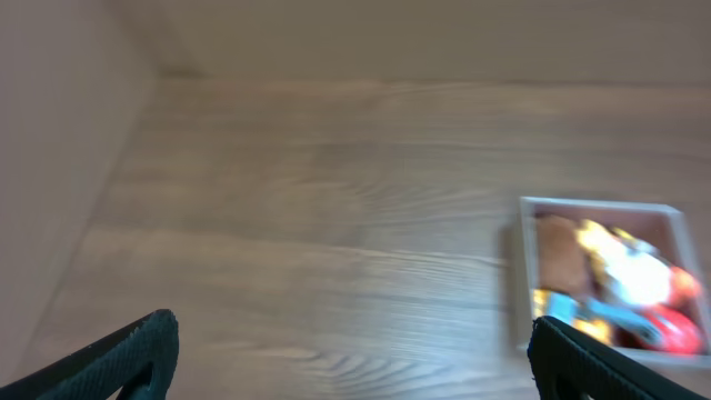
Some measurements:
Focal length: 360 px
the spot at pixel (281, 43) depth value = 0.689m
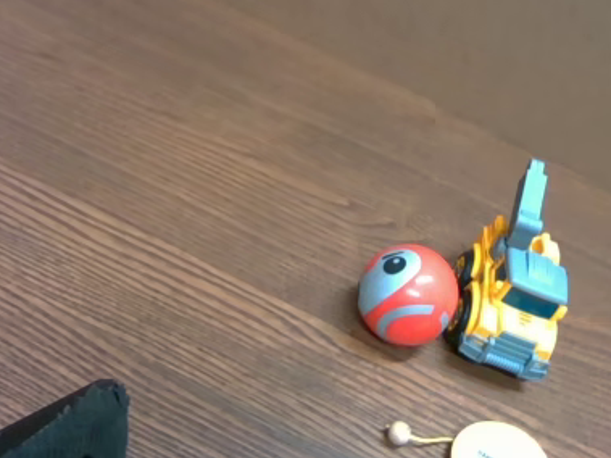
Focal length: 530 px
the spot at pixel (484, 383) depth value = 0.307m
